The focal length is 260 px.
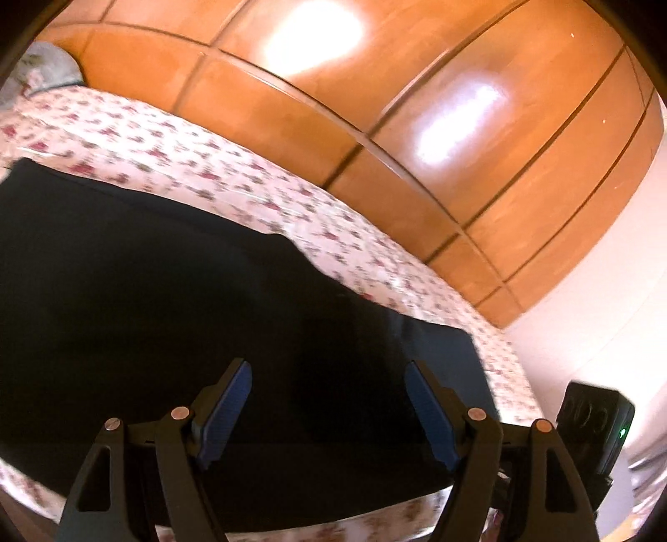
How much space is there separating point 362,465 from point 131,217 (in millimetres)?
254

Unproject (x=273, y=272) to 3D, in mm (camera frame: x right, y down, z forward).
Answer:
(-48, -14, 220)

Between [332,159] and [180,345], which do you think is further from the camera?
[332,159]

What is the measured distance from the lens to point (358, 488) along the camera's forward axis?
13.2 centimetres

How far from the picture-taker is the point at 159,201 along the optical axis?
0.185 m

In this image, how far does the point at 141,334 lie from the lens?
11.7 cm

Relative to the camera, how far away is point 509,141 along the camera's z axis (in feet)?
1.569

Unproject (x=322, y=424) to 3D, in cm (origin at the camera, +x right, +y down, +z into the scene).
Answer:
(-0.4, 9.2, 15.7)

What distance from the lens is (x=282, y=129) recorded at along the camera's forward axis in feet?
1.501

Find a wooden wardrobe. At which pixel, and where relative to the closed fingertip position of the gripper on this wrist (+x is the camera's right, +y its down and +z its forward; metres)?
(375,125), offset (0.103, -0.393, 0.340)

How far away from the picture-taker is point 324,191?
536 mm

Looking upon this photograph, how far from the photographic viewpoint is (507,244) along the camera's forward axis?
73.1 cm

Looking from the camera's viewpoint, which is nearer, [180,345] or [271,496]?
[271,496]

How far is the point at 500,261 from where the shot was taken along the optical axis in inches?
30.87

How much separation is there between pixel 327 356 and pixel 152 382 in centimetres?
13.0

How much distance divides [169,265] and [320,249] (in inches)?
9.01

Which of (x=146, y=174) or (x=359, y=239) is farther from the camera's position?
(x=359, y=239)

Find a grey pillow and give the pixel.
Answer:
(45, 70)

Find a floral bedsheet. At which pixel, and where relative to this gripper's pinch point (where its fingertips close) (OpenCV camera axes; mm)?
(166,138), offset (-256, -273, 160)

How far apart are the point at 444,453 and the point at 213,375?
0.127m
